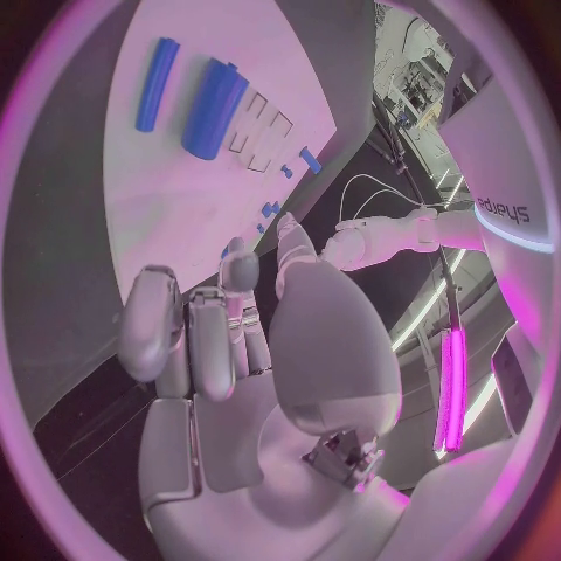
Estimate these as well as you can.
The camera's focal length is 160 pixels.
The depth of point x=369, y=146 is 579 millimetres.
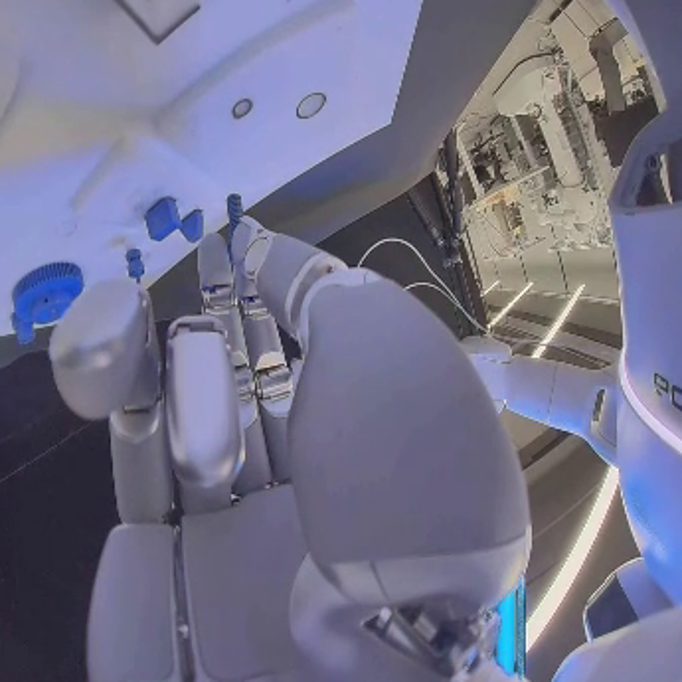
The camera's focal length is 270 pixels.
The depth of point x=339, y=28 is 104 millimetres.
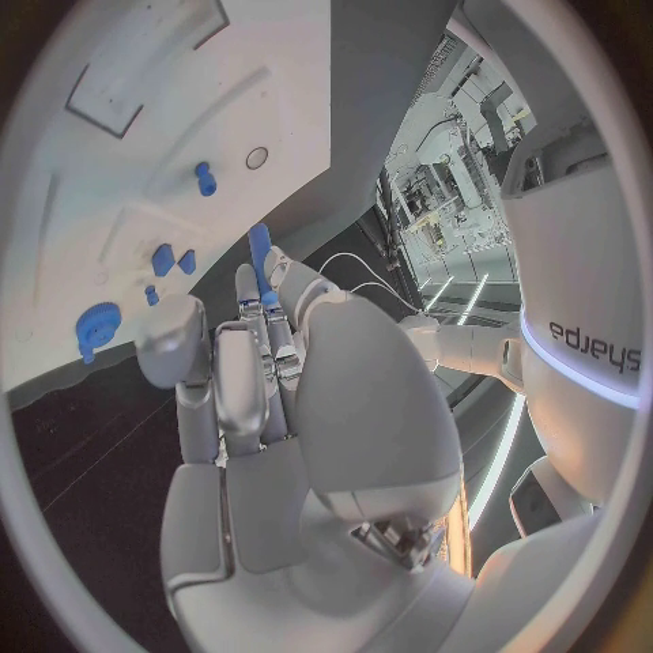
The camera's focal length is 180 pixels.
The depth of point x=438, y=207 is 2457 millimetres.
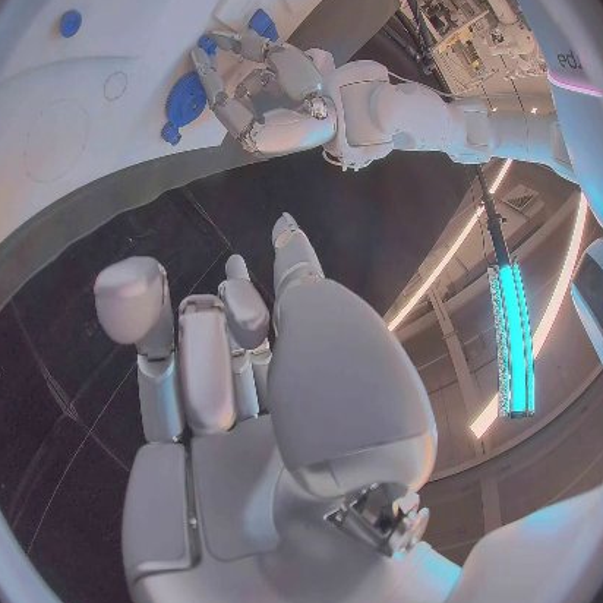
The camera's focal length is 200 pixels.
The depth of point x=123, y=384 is 479 millimetres.
